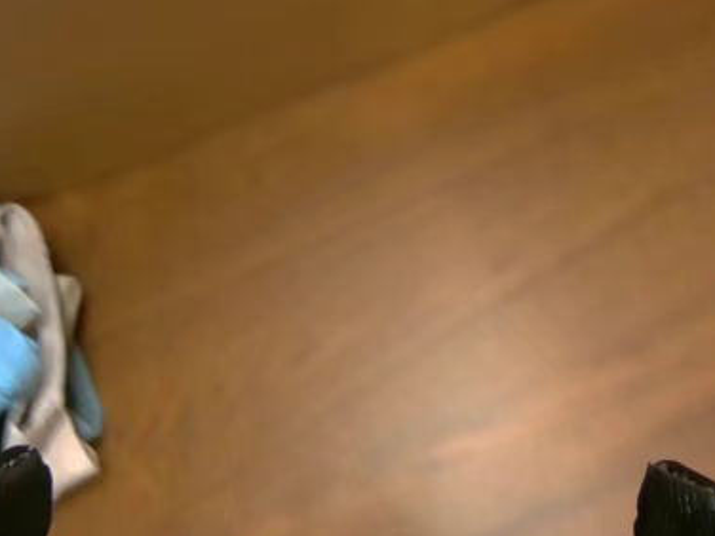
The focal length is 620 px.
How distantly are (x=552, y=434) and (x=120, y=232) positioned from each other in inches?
16.94

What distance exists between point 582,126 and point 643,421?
0.278m

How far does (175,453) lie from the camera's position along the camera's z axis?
507mm

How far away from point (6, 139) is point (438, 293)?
0.391 metres

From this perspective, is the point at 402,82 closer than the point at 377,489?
No

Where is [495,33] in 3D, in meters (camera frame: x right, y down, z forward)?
(0.145, -0.247, 0.649)

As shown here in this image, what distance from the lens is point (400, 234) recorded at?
22.31 inches

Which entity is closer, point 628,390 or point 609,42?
point 628,390

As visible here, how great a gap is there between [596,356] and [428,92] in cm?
30.4

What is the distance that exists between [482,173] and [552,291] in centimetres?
13.1

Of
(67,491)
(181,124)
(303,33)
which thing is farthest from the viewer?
(181,124)

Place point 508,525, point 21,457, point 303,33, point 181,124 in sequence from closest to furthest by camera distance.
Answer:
point 21,457
point 508,525
point 303,33
point 181,124

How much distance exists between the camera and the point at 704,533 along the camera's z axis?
79 mm

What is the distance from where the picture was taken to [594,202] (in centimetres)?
56.2

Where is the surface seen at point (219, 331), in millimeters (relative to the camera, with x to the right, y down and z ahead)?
(-122, 56, 545)

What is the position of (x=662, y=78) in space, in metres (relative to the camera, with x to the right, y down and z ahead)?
(0.300, -0.186, 0.607)

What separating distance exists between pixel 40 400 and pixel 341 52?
404mm

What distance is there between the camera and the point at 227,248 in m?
0.578

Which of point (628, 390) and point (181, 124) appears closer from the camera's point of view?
point (628, 390)

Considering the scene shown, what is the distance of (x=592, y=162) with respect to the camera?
578mm

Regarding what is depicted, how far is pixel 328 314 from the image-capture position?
54.3 centimetres

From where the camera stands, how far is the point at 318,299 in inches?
21.62

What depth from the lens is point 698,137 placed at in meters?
0.578
